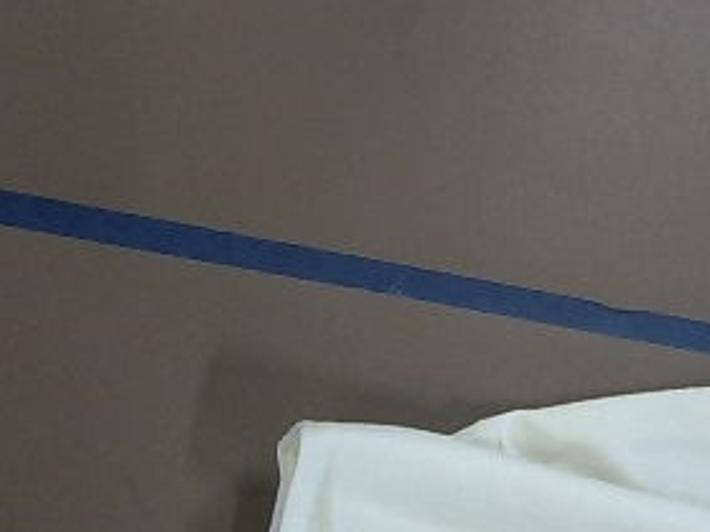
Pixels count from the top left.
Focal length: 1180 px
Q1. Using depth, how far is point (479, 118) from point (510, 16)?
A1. The real-world distance between point (479, 118) and point (510, 16) is approximately 3.8 centimetres.

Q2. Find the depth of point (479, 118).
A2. The camera sees point (479, 118) at a depth of 37.8 centimetres.

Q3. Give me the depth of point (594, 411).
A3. Measured from the camera, point (594, 411) is 36.5 centimetres away.

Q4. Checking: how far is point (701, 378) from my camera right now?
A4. Point (701, 378) sits 37.5 centimetres from the camera.

